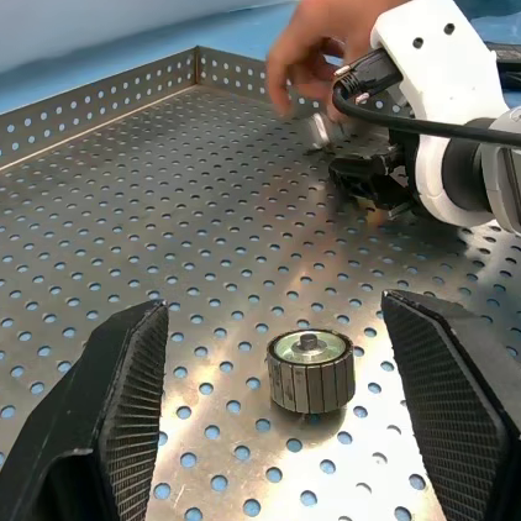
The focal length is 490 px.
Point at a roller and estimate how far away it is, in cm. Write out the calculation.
Position in the image: (311, 370)
Edge pixels: (268, 372), (353, 372)
Span in pixels = 353 - 268 = 85 px
Physical span ≈ 3.5 cm
Distance = focal length · physical span / span in pixels = 490 · 3.5 / 85 = 20.2 cm
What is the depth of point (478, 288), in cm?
27.1
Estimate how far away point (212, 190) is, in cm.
35.6
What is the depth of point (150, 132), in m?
0.44
